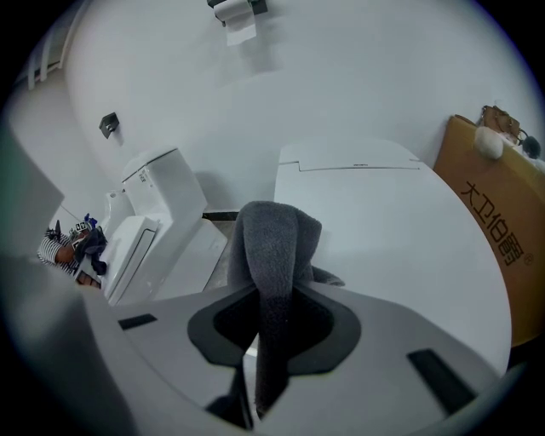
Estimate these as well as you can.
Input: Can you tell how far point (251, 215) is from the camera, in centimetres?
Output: 10.3 cm
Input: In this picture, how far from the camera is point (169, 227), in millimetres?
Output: 403 mm
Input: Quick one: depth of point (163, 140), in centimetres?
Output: 55.5 cm
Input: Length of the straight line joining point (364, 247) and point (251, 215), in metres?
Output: 0.130 m
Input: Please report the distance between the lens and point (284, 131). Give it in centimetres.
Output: 46.9 cm
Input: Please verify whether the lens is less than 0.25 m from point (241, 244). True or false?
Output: true
